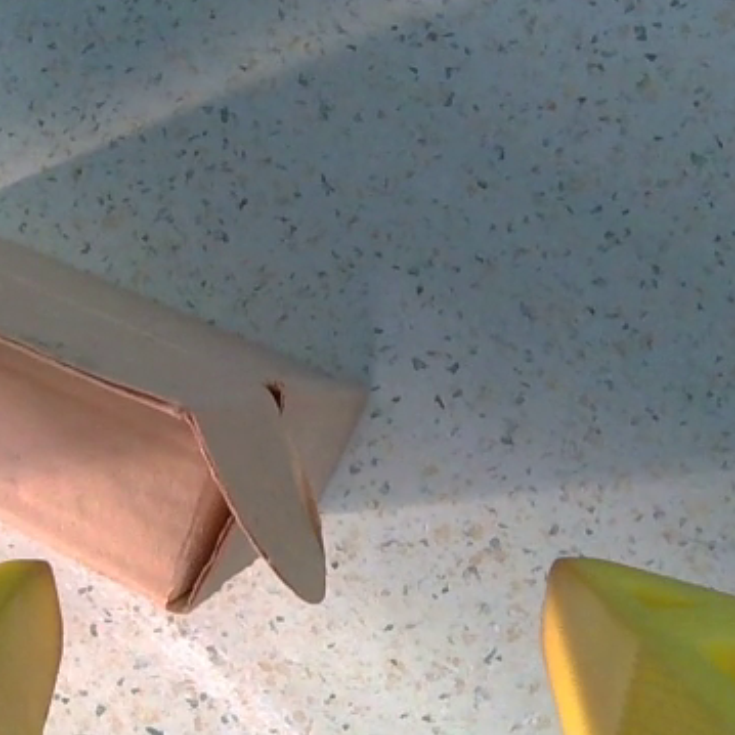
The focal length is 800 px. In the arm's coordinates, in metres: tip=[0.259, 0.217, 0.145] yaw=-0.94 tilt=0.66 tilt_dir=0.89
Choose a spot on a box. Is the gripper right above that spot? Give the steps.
Box: pixel (154, 445)
Where the gripper would land: (392, 510)
Error right in the image ≈ -0.026 m
Error up in the image ≈ 0.018 m
Image right, in the arm's axes = (cos(yaw), sin(yaw)) = (cos(-0.94), sin(-0.94)) = (0.590, -0.808)
Image up, in the arm's axes = (-sin(yaw), cos(yaw)) = (0.808, 0.590)
Move = error right × image right + error up × image up = -0.026 × (0.590, -0.808) + 0.018 × (0.808, 0.590) = (-0.001, 0.032) m
Goal = tip + move = (0.259, 0.217) + (-0.001, 0.032) = (0.258, 0.249) m
Length of the move = √((-0.001)² + 0.032²) = 0.032 m
Lined up (within 0.02 m)? 0.032 ≥ 0.02, so no
